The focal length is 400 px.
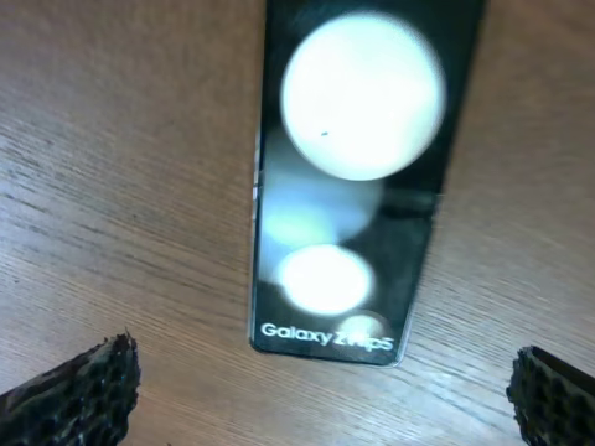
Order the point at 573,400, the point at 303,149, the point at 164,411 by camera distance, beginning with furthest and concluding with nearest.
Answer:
the point at 164,411 → the point at 303,149 → the point at 573,400

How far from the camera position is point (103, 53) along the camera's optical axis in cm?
16.2

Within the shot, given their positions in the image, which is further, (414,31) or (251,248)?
(251,248)

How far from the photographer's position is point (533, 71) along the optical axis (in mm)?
145

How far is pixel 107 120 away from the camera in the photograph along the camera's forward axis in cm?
17.1

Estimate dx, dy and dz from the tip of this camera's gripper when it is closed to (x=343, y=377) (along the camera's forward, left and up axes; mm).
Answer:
(112, -17, -46)

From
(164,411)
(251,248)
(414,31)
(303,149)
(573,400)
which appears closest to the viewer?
(573,400)

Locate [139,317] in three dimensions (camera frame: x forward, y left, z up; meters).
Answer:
(0.206, 0.077, -0.047)

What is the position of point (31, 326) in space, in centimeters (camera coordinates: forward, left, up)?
(21.5, 13.4, -5.2)

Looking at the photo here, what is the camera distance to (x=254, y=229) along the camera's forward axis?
18.1 cm

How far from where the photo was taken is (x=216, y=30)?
0.505 feet

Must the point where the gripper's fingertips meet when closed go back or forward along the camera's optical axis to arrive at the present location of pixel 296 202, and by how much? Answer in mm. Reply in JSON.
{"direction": "forward", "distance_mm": 78}

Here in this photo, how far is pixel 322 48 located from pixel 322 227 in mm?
72

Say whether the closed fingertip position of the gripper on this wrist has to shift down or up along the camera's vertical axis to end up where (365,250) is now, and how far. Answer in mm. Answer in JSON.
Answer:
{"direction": "up", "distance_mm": 22}

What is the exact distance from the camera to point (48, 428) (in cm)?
6.8

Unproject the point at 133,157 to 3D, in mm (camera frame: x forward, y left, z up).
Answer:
(176, 69, 27)

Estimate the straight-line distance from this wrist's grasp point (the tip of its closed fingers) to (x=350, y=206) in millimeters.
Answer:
87

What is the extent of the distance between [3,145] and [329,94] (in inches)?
5.49

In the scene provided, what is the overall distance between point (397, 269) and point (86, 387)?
0.433 ft

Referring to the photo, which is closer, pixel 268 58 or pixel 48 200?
pixel 268 58

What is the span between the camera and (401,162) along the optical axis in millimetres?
161

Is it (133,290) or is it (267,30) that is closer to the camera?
(267,30)

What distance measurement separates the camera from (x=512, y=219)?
16.7cm

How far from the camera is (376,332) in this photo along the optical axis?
19.0cm

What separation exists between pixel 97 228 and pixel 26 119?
0.171ft

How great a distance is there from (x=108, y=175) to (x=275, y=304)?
0.09 metres

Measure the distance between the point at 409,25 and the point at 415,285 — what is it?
0.357 feet
